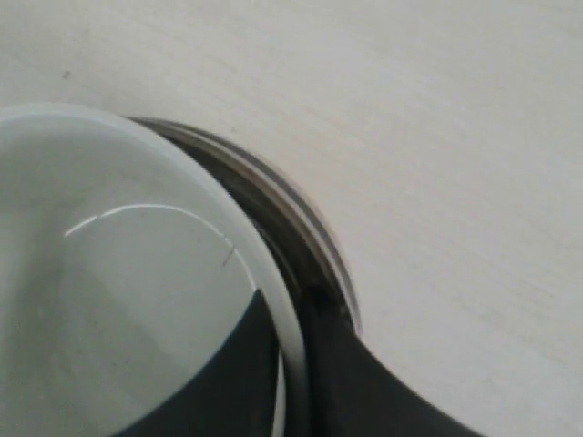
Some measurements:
the pale desk at <437, 137> distance from viewpoint: 18.2 centimeters
distance the pale desk at <437, 137> to the white bowl at <110, 301>: 13.9 centimeters
the white bowl at <110, 301> observed depth: 15.9 centimeters
viewer distance to the surface at <279, 155>: 19.2 centimeters
depth of the surface at <287, 73>: 18.9 centimeters
the surface at <451, 59> camera depth: 17.9 centimeters
